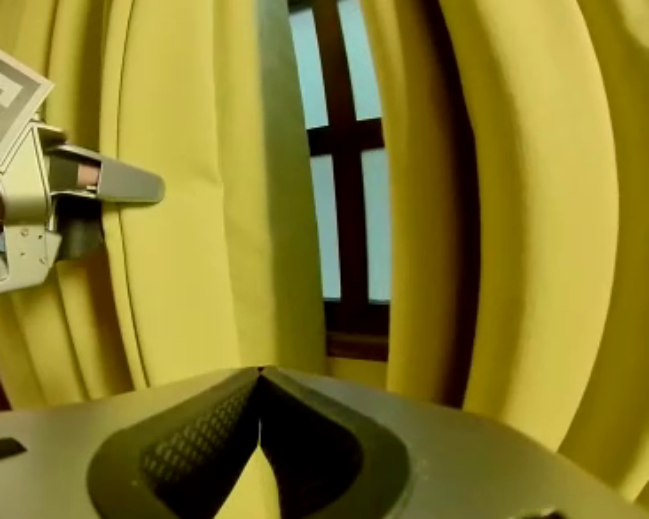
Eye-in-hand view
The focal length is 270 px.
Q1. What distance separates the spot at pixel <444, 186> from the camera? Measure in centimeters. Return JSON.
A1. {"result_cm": 18.8}

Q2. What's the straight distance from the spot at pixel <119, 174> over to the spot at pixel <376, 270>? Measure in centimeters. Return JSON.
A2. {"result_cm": 33.8}

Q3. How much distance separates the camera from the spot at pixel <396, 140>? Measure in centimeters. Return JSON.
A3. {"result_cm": 18.4}

